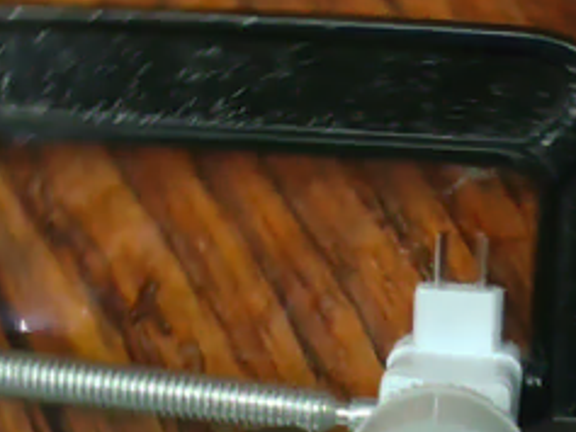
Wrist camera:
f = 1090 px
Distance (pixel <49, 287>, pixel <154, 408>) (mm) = 59
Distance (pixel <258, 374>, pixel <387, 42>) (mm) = 121
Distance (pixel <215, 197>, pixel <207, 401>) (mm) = 66
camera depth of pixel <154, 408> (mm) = 370
